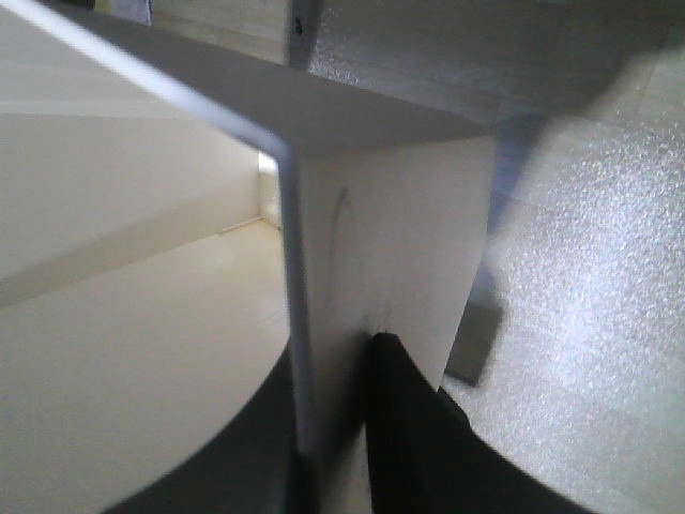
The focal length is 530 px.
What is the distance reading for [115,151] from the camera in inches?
14.86

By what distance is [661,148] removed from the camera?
0.628 m

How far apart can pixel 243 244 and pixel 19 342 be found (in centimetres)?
21.2

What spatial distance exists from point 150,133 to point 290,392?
0.335 meters

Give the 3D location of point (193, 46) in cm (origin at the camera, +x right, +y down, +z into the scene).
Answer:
(-4.2, -5.4, 14.9)

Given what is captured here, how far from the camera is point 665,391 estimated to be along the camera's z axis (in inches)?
25.22

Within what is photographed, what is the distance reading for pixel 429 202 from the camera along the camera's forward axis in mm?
143

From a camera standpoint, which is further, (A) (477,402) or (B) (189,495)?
(A) (477,402)

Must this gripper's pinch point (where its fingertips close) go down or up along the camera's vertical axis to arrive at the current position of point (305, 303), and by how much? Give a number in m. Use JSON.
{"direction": "up", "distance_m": 0.021}

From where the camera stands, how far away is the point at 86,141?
0.358 m

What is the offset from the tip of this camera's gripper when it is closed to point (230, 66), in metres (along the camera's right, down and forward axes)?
(-0.027, -0.071, 0.007)

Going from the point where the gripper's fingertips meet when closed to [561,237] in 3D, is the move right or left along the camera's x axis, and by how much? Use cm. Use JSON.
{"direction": "right", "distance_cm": 27.5}

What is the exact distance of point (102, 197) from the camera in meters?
0.395

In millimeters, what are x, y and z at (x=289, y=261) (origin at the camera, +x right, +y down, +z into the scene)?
(-8, 3, 73)

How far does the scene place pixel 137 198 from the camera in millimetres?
420

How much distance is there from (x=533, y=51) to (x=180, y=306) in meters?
0.548

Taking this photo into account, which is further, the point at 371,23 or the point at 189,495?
the point at 371,23

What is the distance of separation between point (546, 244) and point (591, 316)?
0.340 ft

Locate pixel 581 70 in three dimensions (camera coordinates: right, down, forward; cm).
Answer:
(29.1, -20.9, 66.0)

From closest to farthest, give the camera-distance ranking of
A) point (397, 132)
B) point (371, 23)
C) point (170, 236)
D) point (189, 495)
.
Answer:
point (189, 495)
point (397, 132)
point (170, 236)
point (371, 23)

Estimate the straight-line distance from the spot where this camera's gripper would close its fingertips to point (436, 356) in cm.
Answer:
12.9

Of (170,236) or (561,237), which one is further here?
(561,237)

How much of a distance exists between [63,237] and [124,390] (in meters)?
0.143

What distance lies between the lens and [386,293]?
0.119 m

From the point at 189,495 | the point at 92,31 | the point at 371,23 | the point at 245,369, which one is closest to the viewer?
the point at 189,495

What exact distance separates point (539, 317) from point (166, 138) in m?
0.522

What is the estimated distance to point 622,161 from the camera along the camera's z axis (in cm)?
64.7
